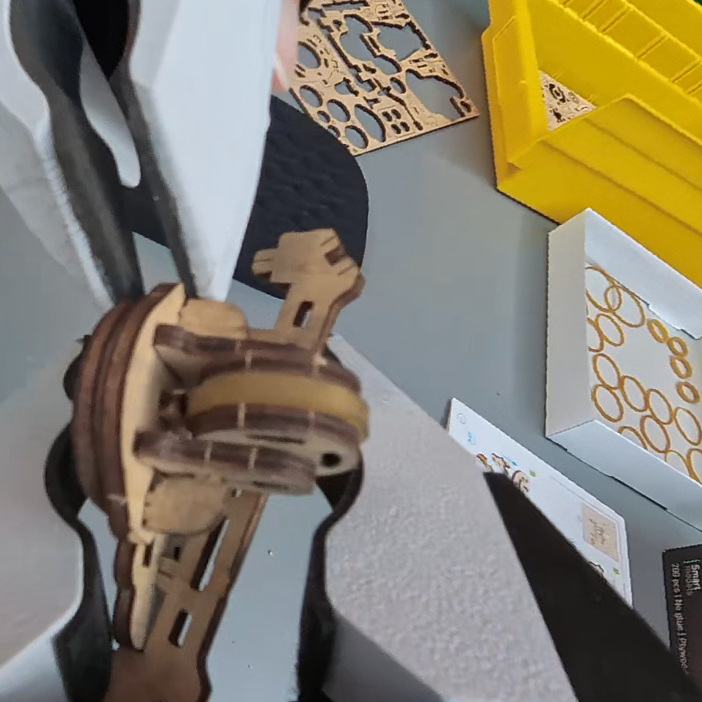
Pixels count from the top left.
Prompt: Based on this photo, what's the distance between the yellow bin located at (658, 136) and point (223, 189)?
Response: 449 mm

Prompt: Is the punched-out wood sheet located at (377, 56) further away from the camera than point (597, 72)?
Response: no

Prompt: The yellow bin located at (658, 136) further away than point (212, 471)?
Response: yes

